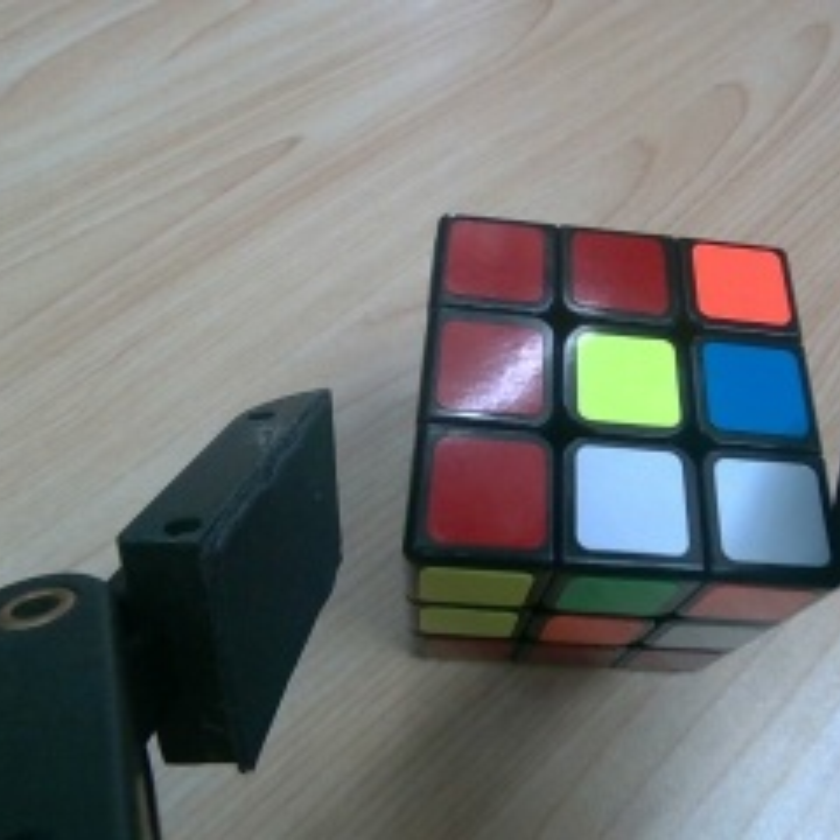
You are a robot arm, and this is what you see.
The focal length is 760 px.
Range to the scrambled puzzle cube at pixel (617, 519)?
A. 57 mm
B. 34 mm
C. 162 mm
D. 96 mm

D

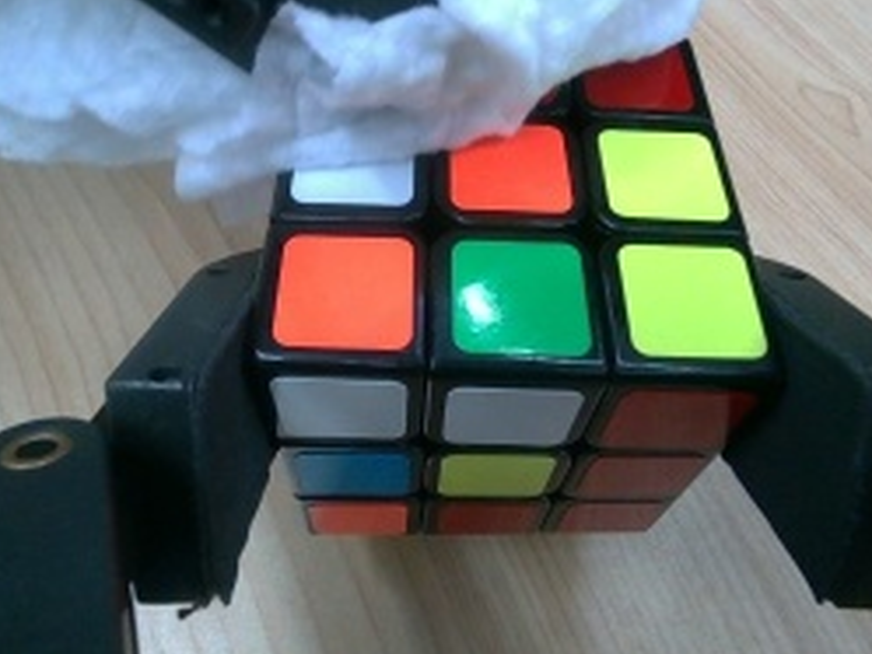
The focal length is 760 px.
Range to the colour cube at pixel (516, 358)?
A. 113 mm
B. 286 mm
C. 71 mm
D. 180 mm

C

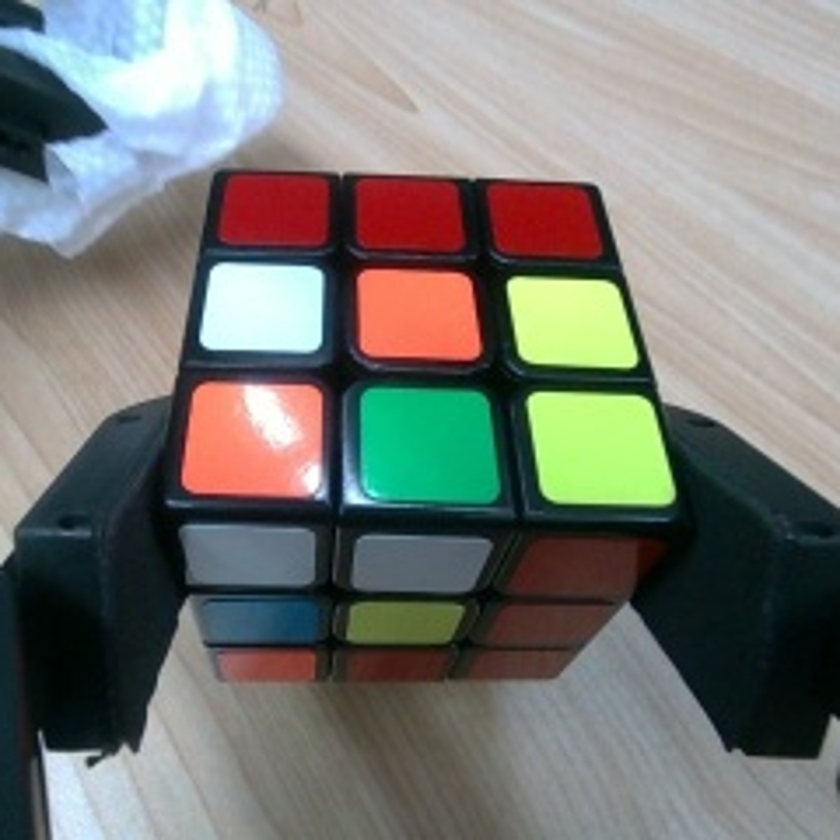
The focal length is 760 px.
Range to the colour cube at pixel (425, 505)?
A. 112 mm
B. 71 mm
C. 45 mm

B

